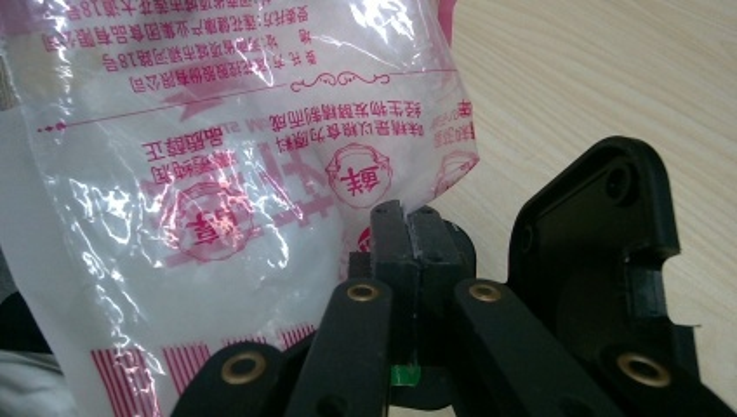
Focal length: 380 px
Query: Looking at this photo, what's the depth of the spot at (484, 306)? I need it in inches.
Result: 3 in
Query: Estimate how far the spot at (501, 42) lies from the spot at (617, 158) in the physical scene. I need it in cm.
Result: 24 cm
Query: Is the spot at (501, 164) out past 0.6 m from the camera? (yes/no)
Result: no
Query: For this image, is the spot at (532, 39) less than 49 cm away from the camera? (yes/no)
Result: yes
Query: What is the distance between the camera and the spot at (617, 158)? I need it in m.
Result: 0.09 m
